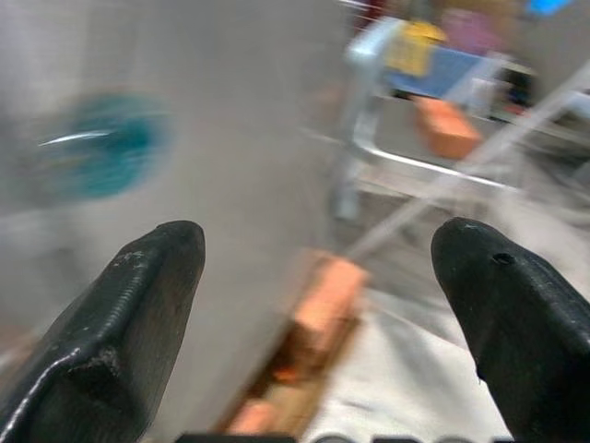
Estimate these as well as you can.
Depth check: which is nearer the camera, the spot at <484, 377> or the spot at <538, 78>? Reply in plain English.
I'd say the spot at <484, 377>.

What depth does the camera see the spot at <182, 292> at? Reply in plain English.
Around 8.5 cm.

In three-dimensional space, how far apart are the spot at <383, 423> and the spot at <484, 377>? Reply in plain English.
Somewhere around 84.6 cm.

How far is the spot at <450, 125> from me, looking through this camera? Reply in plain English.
Its depth is about 88.6 cm.

